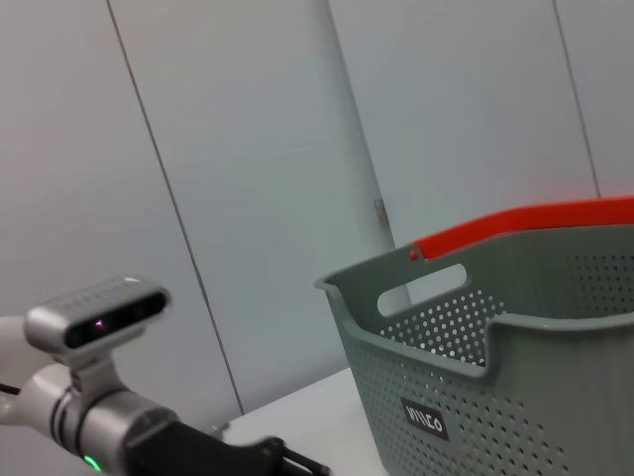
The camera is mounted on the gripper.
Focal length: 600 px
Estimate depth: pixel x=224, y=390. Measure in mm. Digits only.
866
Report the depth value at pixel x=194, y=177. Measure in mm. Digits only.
843
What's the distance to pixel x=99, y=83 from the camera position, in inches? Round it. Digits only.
31
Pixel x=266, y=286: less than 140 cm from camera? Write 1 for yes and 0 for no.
1
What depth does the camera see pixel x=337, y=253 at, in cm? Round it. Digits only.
92
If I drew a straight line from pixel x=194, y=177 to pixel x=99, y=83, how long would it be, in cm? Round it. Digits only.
17
